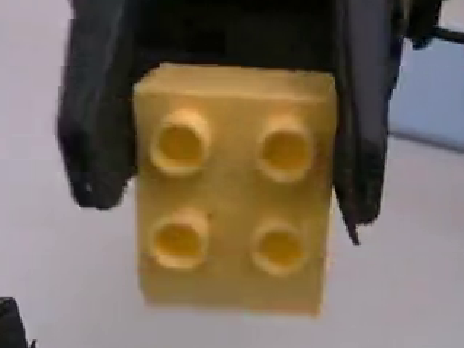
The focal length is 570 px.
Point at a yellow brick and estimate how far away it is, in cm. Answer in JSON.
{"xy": [236, 188], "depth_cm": 8.7}
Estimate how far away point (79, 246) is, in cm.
35.6
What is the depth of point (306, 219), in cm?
8.8
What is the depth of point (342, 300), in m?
0.362
